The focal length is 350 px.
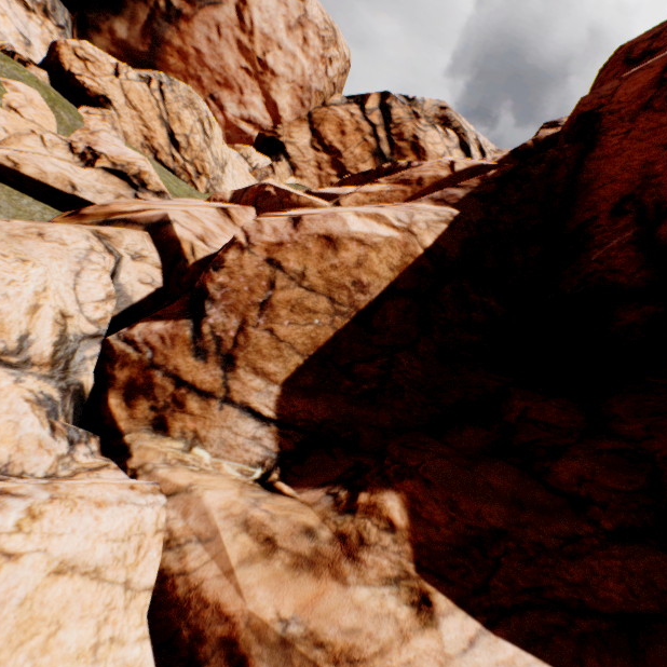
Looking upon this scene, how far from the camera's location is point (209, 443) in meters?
5.88

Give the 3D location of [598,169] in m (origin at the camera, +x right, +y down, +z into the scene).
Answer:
(7.54, -4.65, 9.85)

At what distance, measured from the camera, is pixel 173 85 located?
20.1 metres

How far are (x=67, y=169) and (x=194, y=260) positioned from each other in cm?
665

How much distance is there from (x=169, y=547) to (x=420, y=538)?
10.5 feet

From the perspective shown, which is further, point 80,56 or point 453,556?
point 80,56

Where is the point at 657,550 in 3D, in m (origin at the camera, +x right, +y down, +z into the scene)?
(4.05, 2.71, 4.27)

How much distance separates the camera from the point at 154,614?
3.81 m

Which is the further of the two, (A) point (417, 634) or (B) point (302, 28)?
(B) point (302, 28)

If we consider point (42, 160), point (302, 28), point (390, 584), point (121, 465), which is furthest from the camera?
point (302, 28)

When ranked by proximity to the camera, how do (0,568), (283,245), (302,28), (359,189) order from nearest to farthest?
(0,568) → (283,245) → (359,189) → (302,28)

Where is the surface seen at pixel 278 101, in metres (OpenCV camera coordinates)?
(-4.90, -20.79, 31.25)

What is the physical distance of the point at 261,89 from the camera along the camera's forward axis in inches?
1188

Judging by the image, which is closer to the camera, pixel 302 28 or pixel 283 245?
pixel 283 245

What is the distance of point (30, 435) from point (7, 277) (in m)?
2.65

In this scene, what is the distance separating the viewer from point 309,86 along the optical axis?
107ft

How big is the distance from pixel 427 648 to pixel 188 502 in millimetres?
3369

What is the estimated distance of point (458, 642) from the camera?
3615 millimetres

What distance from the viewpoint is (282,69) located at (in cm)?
3050

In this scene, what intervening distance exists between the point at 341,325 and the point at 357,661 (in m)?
5.26

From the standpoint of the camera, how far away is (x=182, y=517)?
4.66 meters

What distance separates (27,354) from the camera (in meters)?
5.61

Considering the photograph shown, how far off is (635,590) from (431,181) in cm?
1314
